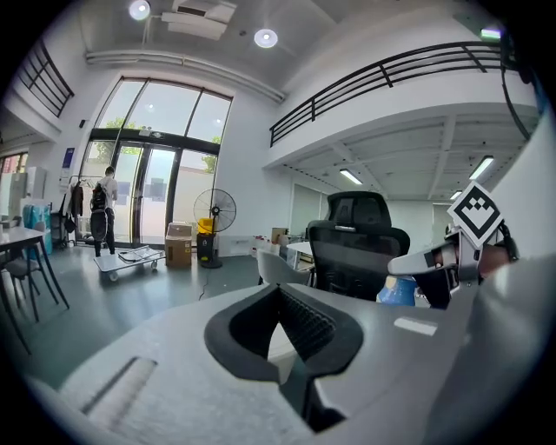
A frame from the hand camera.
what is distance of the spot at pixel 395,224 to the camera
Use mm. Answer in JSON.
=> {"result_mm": 4773}
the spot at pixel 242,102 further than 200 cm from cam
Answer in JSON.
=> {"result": true}
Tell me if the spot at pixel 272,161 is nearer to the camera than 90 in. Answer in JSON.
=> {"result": false}
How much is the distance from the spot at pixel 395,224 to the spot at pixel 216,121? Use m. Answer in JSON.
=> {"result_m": 7.86}
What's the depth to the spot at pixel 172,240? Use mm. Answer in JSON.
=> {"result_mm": 1953}
